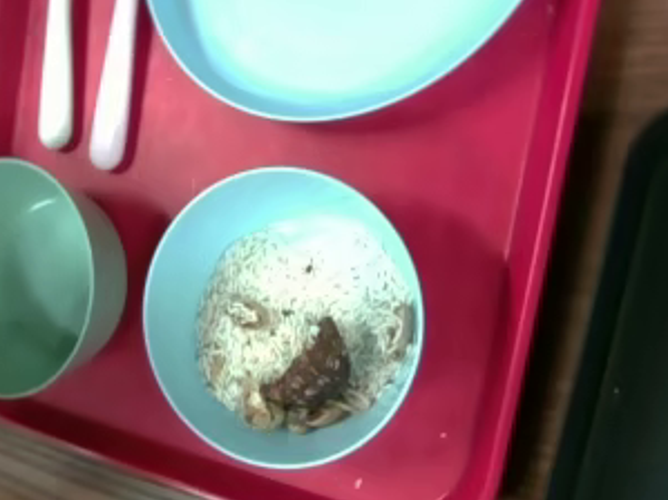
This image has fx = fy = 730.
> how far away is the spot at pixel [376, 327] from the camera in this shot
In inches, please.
12.3 in.
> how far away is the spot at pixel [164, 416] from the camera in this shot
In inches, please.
14.0 in.
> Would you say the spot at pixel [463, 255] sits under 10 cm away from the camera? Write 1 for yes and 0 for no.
0
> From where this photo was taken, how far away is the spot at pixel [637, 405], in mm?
290 mm.
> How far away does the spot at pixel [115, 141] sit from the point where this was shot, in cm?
36.1 cm.
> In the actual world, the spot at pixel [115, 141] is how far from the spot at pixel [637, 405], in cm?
25.9 cm.
